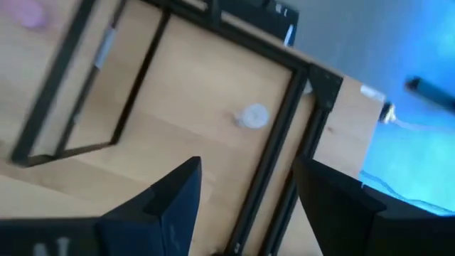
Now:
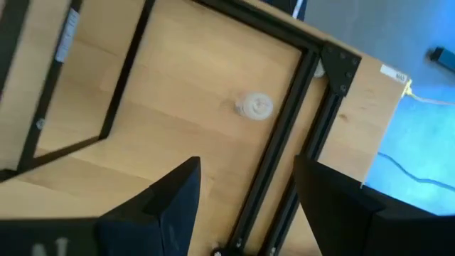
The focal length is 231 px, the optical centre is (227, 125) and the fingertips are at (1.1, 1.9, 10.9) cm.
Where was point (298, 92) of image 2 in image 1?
[290, 106]
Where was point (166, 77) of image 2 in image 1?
[173, 91]
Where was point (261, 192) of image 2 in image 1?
[257, 199]
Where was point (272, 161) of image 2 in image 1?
[268, 168]
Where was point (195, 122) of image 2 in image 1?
[197, 131]
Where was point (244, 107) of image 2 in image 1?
[242, 119]
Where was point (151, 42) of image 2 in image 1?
[162, 60]
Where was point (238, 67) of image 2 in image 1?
[237, 83]
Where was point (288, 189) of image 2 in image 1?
[283, 196]
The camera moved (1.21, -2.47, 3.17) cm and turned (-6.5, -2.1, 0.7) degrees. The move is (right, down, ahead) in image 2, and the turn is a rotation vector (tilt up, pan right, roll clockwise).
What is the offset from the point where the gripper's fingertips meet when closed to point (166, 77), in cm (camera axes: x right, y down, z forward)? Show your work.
In image 1: (173, 91)
Lens distortion: small
With the camera's turn undone = (173, 91) rotated by (6.5, 2.1, -0.7) degrees = (180, 65)
Parallax in x = 180 − 166 = 14 px
Pixels from centre = 180 − 227 = -47 px
Depth = (focal length × move right − pixels from centre × move ahead) ÷ parallax = (231 × 1.21 − (-47) × 3.17) ÷ 14 = (279.51 − (-148.99)) ÷ 14 = 428.5 ÷ 14 = 30.6 cm
Right of the camera = (x − centre x) × depth ÷ focal length = (166 − 227) × 30.6 ÷ 231 = -8.1 cm
Down from the camera = (y − centre y) × depth ÷ focal length = (77 − 125) × 30.6 ÷ 231 = -6.4 cm
Offset = (right, down, depth) − fingertips = (-8.1, -6.4, 30.6) − (1.1, 1.9, 10.9) = (-9.2, -8.3, 19.7) cm
Between the fingers? no
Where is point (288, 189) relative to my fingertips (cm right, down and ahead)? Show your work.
In image 1: (283, 196)
Lens distortion: small
With the camera's turn undone = (283, 196) rotated by (6.5, 2.1, -0.7) degrees = (291, 168)
Parallax in y = 168 − 189 = -21 px
Pixels from centre = 168 − 125 = 43 px
Depth = (focal length × move down − pixels from centre × move ahead) ÷ parallax = (231 × (-2.47) − 43 × 3.17) ÷ (-21) = (-570.57 − 136.31) ÷ (-21) = -706.88 ÷ (-21) = 33.7 cm
Right of the camera = (x − centre x) × depth ÷ focal length = (288 − 227) × 33.7 ÷ 231 = 8.9 cm
Down from the camera = (y − centre y) × depth ÷ focal length = (189 − 125) × 33.7 ÷ 231 = 9.3 cm
Offset = (right, down, depth) − fingertips = (8.9, 9.3, 33.7) − (1.1, 1.9, 10.9) = (7.8, 7.4, 22.8) cm
Between the fingers? no
